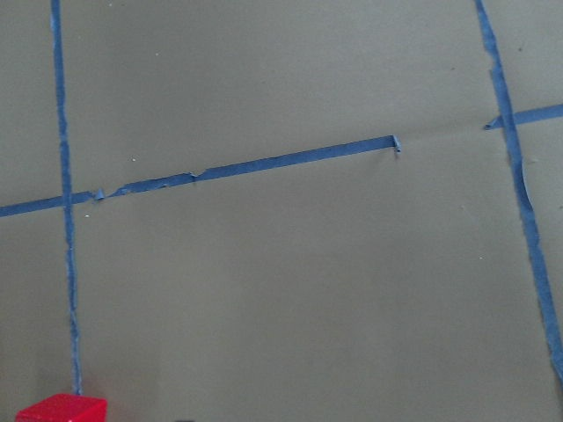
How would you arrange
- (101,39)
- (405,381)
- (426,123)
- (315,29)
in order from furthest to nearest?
(101,39), (315,29), (426,123), (405,381)

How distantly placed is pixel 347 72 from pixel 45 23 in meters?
0.316

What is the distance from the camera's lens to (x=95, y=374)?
0.361m

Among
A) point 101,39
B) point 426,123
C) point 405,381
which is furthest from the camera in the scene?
point 101,39

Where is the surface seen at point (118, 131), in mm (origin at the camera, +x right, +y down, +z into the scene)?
(-157, -75, 388)

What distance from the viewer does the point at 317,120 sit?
35.8 cm

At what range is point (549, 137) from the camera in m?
0.326

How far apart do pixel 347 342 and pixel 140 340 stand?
0.180 metres

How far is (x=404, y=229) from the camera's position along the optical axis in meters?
0.335

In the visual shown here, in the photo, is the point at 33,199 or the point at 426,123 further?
the point at 33,199

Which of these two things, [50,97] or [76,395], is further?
[50,97]

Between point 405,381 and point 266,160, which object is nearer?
point 405,381

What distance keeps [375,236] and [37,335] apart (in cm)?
31.9

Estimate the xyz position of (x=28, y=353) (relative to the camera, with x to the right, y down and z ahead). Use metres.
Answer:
(-0.234, 0.133, 0.373)

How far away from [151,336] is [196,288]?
0.058 metres

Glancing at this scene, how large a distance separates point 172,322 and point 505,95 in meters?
0.341

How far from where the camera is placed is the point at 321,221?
1.137 ft

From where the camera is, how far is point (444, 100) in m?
0.343

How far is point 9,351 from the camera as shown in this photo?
376mm

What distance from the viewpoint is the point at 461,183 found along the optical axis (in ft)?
1.090

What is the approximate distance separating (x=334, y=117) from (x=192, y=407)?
277mm

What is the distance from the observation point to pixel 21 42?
41.9cm

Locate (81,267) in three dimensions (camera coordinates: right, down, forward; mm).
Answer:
(-186, 54, 376)
